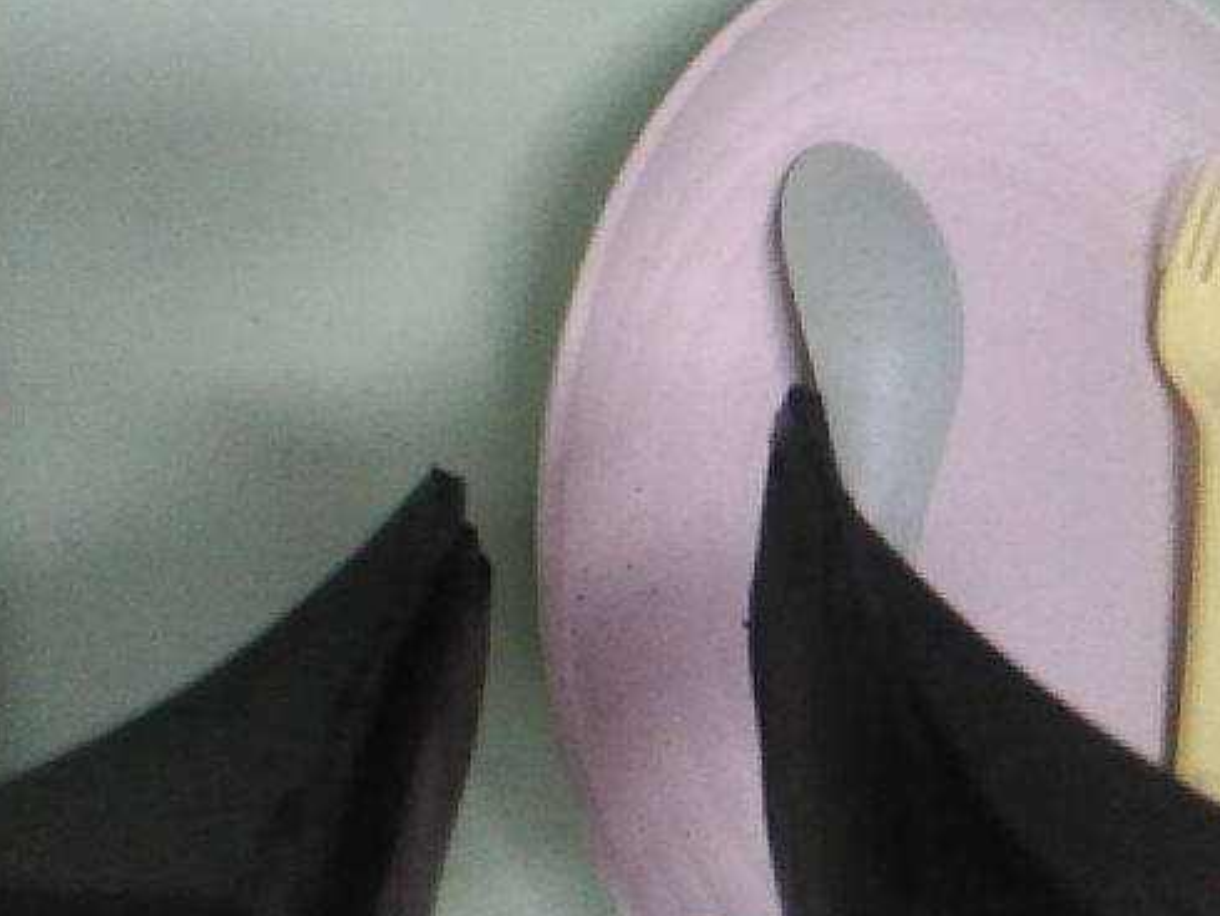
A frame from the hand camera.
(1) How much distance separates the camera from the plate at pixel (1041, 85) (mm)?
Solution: 246 mm
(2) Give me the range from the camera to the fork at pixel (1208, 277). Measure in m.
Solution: 0.262 m
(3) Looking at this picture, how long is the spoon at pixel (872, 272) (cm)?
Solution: 6.3 cm
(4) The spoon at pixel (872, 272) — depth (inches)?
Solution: 8.0 in
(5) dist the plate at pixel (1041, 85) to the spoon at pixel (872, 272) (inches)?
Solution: 2.8 in
